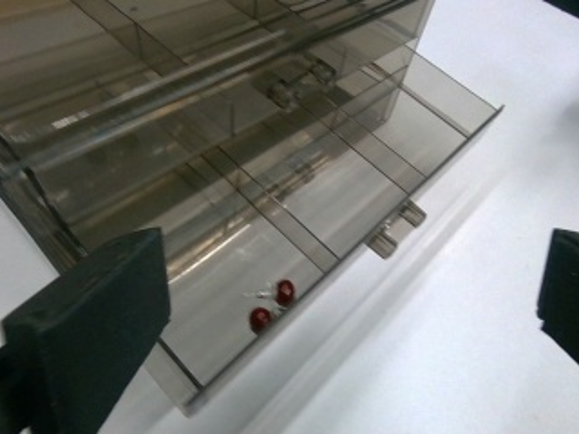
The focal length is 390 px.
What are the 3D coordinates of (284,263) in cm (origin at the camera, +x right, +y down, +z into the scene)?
(-0.2, 2.6, 22.2)

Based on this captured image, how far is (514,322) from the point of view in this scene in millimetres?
216

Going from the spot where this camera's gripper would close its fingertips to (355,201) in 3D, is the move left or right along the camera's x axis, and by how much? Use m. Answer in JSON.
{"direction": "right", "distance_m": 0.025}

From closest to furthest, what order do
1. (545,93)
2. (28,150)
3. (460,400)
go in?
(28,150) < (460,400) < (545,93)

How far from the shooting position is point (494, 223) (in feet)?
0.842

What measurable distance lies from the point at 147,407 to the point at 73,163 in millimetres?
112

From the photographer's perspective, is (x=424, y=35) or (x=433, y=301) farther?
(x=424, y=35)

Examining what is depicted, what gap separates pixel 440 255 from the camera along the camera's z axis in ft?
0.776

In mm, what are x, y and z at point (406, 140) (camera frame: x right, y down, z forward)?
(90, -59, 294)

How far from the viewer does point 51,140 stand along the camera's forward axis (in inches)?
4.59

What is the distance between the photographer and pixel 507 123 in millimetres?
321

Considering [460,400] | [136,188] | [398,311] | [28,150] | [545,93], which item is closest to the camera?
[28,150]

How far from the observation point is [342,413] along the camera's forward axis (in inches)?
7.13

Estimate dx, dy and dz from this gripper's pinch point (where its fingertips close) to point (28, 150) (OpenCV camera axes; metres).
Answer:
(-0.090, -0.026, 0.000)

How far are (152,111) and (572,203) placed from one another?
295 mm

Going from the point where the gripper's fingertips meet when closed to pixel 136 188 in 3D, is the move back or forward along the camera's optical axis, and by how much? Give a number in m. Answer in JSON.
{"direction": "forward", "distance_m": 0.039}

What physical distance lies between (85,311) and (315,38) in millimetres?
146

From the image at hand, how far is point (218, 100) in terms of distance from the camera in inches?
5.84

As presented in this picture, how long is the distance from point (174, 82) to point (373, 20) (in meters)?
0.108

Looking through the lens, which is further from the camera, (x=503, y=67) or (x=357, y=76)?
(x=503, y=67)

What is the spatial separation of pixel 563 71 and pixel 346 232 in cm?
32.4

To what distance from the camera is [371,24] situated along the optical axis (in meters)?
0.190

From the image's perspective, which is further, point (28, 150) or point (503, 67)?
point (503, 67)

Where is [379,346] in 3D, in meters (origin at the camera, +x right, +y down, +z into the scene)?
(0.047, 0.067, 0.201)

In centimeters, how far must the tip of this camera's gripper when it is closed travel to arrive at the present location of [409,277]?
12.9

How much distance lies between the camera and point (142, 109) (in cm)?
12.7
